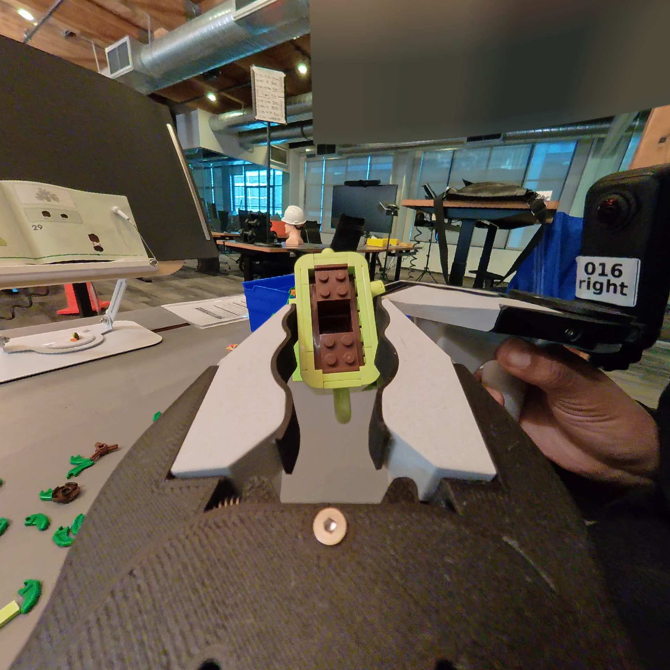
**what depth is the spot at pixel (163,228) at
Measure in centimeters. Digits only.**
48.0

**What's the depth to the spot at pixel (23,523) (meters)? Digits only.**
0.199

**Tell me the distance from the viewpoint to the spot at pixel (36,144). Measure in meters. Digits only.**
0.364

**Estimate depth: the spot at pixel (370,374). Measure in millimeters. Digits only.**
122

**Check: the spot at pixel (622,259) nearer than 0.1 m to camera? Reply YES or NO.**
NO

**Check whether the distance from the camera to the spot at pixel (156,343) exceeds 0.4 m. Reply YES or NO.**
YES

